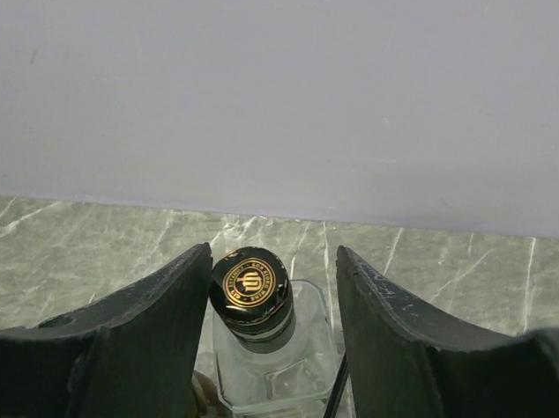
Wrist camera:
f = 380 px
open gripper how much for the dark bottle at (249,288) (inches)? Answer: It's about 1.1in across.
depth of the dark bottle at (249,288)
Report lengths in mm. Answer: Around 133mm.
